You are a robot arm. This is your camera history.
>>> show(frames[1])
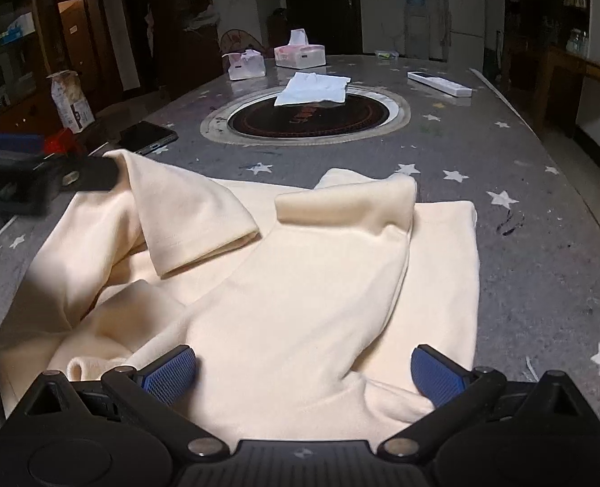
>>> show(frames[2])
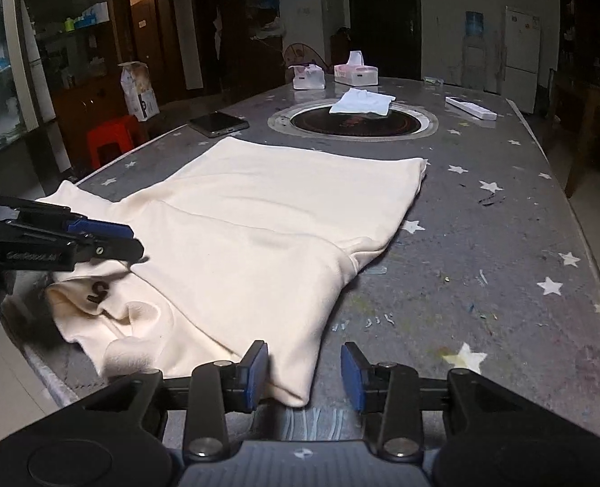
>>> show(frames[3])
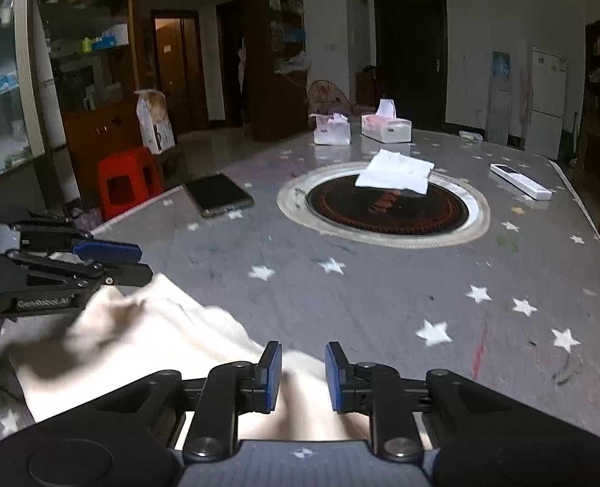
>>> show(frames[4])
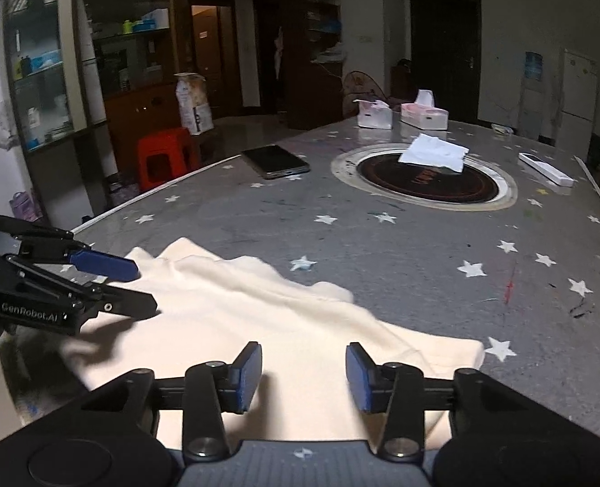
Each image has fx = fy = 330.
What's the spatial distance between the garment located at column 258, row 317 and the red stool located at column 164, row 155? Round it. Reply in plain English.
It's about 1.98m.

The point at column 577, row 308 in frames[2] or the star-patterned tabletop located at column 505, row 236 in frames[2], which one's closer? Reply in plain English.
The point at column 577, row 308 in frames[2] is closer to the camera.

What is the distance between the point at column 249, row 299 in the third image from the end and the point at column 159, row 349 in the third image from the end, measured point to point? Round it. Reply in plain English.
About 0.07m, straight-line.

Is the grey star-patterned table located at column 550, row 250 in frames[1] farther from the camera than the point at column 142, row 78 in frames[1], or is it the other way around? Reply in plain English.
It would be the point at column 142, row 78 in frames[1].

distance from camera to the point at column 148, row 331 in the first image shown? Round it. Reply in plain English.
Depth: 0.16m.

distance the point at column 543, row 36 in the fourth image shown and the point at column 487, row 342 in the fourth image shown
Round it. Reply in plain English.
The distance is about 5.04m.

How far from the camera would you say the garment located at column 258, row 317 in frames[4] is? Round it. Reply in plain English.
I'd estimate 0.22m.

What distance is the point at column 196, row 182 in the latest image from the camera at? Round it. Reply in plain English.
About 0.52m from the camera.

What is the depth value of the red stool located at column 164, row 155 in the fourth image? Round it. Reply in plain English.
Close to 1.92m.

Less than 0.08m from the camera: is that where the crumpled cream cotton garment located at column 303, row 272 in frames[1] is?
nope

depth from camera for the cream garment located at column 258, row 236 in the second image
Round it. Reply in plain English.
Close to 0.26m.

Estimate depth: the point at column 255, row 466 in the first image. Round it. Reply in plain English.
Looks like 0.05m.

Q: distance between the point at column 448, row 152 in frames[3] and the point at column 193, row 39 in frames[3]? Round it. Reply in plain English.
~5.04m

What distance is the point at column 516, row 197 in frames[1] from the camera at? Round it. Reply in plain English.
0.26m from the camera.

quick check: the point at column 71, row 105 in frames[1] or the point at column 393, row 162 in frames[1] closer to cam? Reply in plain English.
The point at column 393, row 162 in frames[1] is nearer the lens.

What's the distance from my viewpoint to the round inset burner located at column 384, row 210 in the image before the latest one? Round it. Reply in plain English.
Approximately 0.44m.

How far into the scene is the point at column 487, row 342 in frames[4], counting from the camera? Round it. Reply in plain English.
0.21m or so.

